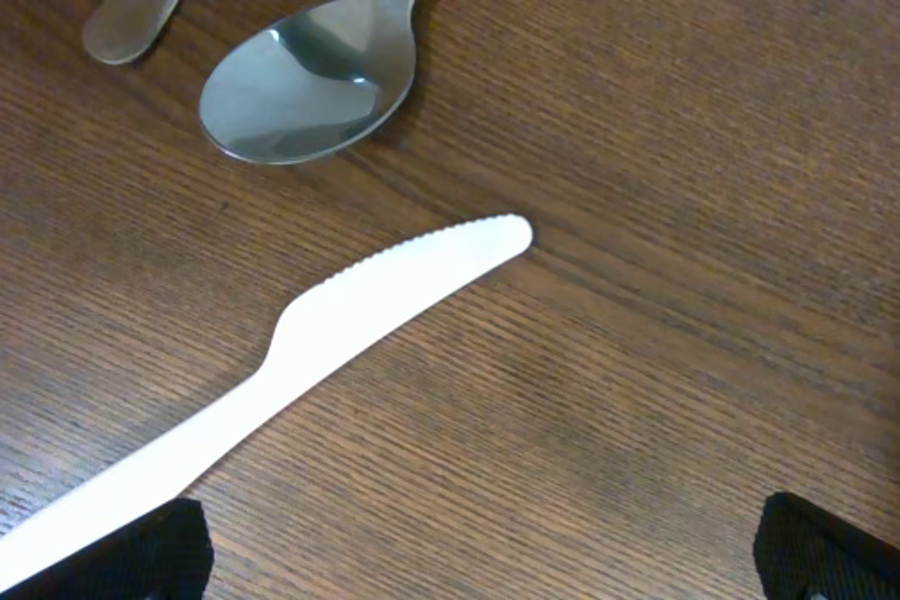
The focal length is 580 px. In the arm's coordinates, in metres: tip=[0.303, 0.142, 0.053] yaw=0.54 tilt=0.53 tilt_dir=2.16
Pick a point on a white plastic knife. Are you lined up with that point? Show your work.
White plastic knife: pixel (368, 300)
Where the gripper would land: (491, 462)
Offset right in the picture ≈ -0.034 m
Offset up in the picture ≈ 0.044 m
Picture right, in the arm's axes = (cos(yaw), sin(yaw)) = (cos(0.54), sin(0.54)) = (0.858, 0.514)
Picture up, in the arm's axes = (-sin(yaw), cos(yaw)) = (-0.514, 0.858)
Move = offset right * picture right + offset up * picture up = -0.034 * (0.858, 0.514) + 0.044 * (-0.514, 0.858) = (-0.052, 0.020) m
Goal = tip + move = (0.303, 0.142) + (-0.052, 0.020) = (0.251, 0.162) m
Length of the move = sqrt((-0.052)^2 + 0.020^2) = 0.056 m
Lined up (within 0.02 m)? 0.056 >= 0.02, so no
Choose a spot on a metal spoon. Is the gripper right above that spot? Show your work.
Metal spoon: pixel (309, 86)
Where the gripper would land: (491, 462)
Offset right in the picture ≈ -0.049 m
Offset up in the picture ≈ 0.098 m
Picture right, in the arm's axes = (cos(yaw), sin(yaw)) = (cos(0.54), sin(0.54)) = (0.858, 0.514)
Picture up, in the arm's axes = (-sin(yaw), cos(yaw)) = (-0.514, 0.858)
Move = offset right * picture right + offset up * picture up = -0.049 * (0.858, 0.514) + 0.098 * (-0.514, 0.858) = (-0.092, 0.059) m
Goal = tip + move = (0.303, 0.142) + (-0.092, 0.059) = (0.211, 0.201) m
Length of the move = sqrt((-0.092)^2 + 0.059^2) = 0.109 m
Lined up (within 0.02 m)? 0.109 >= 0.02, so no
